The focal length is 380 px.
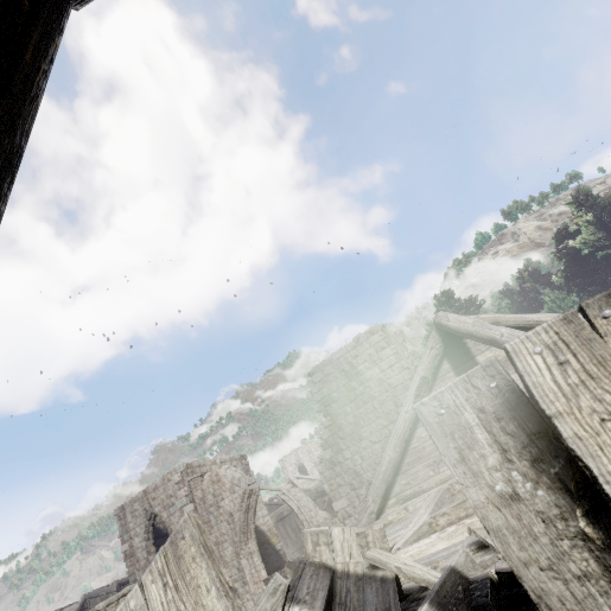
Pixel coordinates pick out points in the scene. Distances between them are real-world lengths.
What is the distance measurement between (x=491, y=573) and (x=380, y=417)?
15.1 m

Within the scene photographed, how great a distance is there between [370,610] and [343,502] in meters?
15.8

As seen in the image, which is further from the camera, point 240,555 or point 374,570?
point 240,555

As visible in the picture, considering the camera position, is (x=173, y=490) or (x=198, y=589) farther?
(x=173, y=490)

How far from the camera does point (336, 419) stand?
1755 centimetres

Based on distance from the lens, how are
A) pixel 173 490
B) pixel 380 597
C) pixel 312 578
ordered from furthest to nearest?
pixel 173 490
pixel 312 578
pixel 380 597

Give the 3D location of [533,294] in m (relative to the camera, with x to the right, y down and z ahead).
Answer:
(31.23, -1.20, 53.74)

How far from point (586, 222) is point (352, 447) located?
4008 centimetres

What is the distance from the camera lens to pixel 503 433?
938 millimetres

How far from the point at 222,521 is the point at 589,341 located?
21.6 m

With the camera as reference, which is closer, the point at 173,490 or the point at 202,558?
the point at 202,558

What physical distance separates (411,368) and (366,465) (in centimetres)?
495

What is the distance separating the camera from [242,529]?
59.0ft

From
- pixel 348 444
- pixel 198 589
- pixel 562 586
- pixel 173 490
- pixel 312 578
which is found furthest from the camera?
pixel 173 490

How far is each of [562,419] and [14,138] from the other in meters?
1.73

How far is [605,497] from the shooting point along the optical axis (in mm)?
736

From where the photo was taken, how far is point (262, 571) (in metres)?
17.4

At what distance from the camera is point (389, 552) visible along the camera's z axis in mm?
2790

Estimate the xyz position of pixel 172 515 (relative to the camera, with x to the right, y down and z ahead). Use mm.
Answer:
(-7175, 11393, 19666)

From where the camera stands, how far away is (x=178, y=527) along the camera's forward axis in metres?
1.15

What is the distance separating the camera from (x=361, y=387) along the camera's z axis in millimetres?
17420

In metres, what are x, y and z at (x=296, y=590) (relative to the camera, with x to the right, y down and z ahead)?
(-0.07, 1.91, 2.45)

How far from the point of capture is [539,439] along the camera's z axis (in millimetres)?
892
